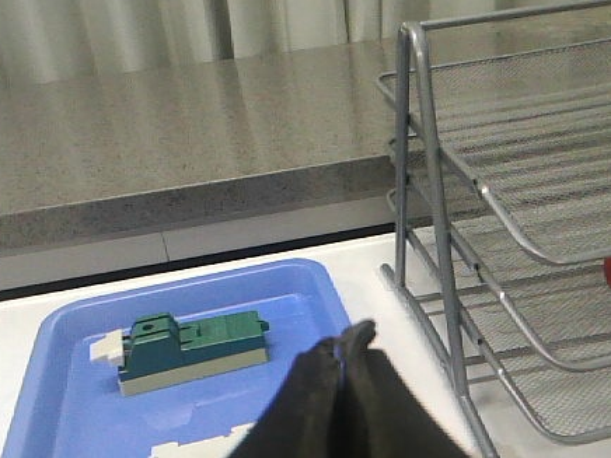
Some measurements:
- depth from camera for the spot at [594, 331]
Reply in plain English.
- Somewhere near 53.2 cm.
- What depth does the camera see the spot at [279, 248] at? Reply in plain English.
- Its depth is about 77.4 cm.
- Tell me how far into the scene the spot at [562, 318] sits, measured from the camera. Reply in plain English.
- The camera is 55.3 cm from the spot at [562, 318].
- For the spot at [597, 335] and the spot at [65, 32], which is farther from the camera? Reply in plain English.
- The spot at [65, 32] is deeper.
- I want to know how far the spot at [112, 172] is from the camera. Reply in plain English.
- Roughly 77.9 cm.
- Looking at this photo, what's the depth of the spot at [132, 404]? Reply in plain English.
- 55.4 cm from the camera.
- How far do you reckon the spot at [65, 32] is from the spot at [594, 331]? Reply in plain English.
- roughly 102.2 cm
